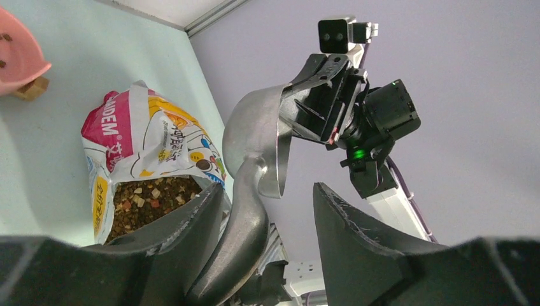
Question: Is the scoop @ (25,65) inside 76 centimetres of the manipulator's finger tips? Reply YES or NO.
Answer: YES

